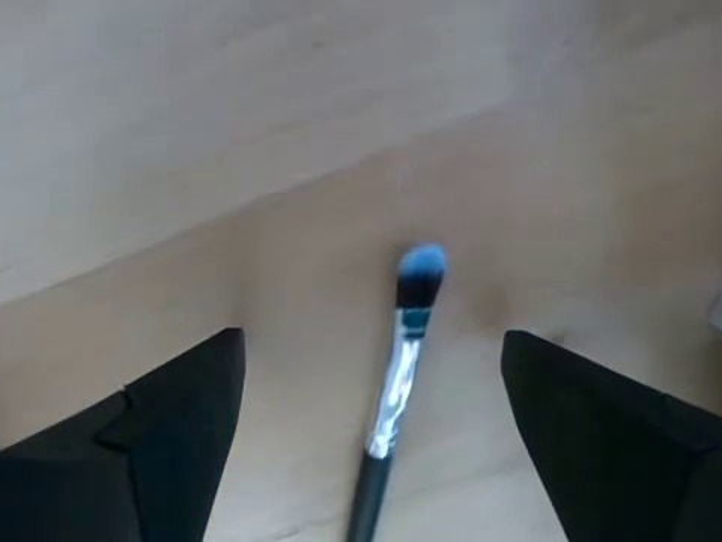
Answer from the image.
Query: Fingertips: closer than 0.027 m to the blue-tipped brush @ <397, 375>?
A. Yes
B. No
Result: A. Yes
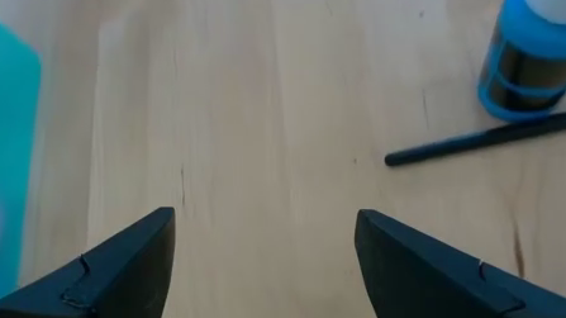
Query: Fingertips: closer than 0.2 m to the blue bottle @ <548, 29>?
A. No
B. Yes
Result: B. Yes
